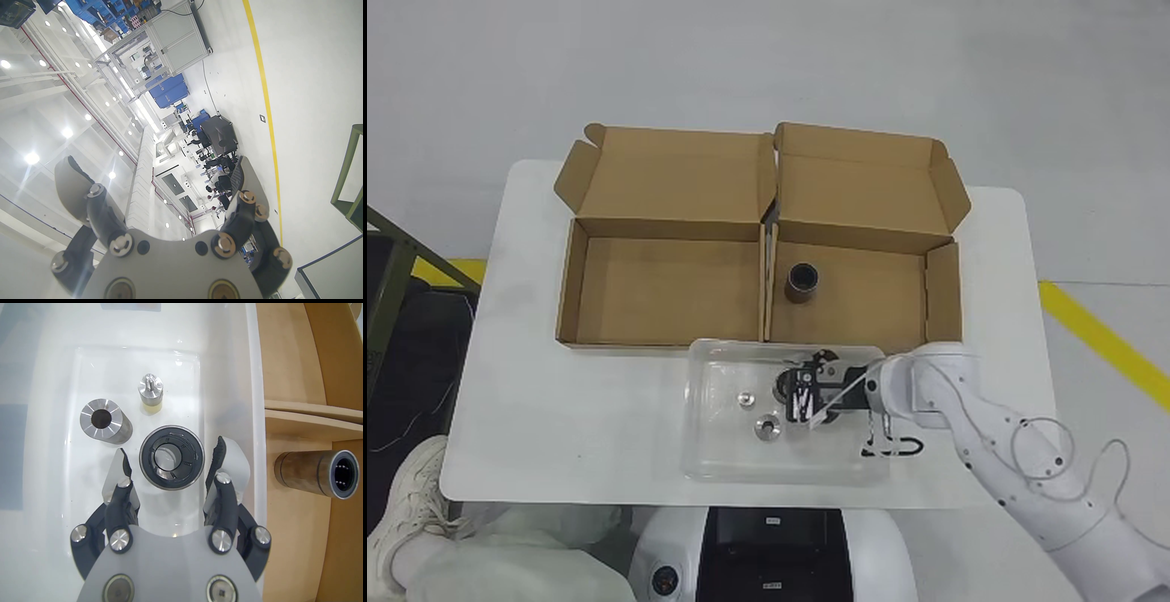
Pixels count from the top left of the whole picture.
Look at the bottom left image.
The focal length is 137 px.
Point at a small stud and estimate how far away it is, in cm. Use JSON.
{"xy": [150, 390], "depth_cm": 13.1}
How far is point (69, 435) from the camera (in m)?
0.166
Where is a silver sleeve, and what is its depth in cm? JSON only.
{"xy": [105, 422], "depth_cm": 12.6}
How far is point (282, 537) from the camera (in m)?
0.187
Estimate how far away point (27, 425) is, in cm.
15.9
